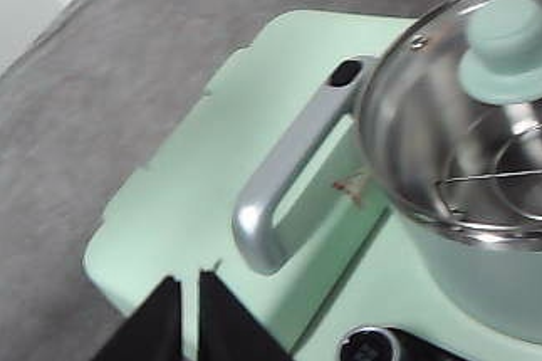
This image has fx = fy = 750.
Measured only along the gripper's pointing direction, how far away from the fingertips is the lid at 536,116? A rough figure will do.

About 10 inches.

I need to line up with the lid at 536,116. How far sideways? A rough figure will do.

7 inches right.

